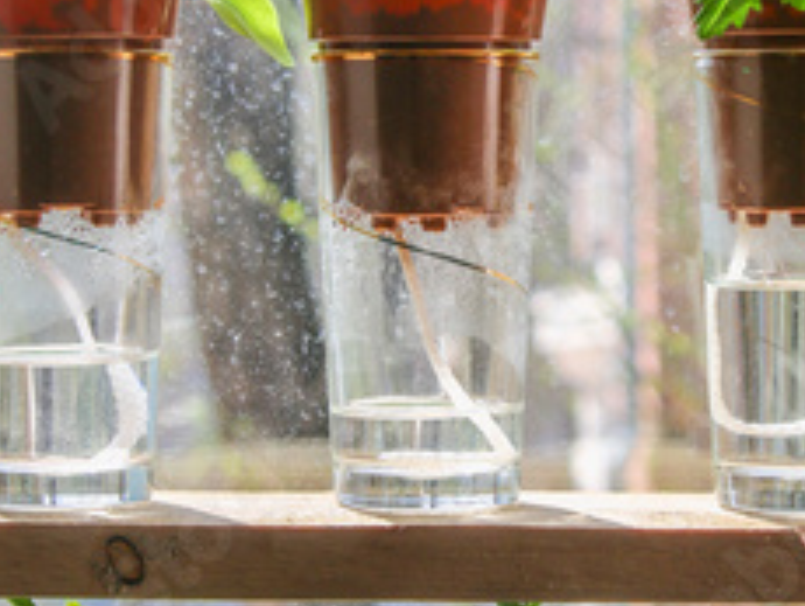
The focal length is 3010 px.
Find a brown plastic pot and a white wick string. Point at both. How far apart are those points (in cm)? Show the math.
Brown plastic pot: at (425, 96), depth ≈ 86.8 cm
White wick string: at (113, 369), depth ≈ 88.8 cm
Offset in the image plane ≈ 12.1 cm
Depth offset = 88.8 − 86.8 = 2.0 cm
Total distance = √(offset in the image plane² + depth offset²) = √(12.1² + 2.0²) = 12.3 cm
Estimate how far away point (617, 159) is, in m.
1.01
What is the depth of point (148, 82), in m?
0.89
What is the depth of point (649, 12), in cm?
101.0
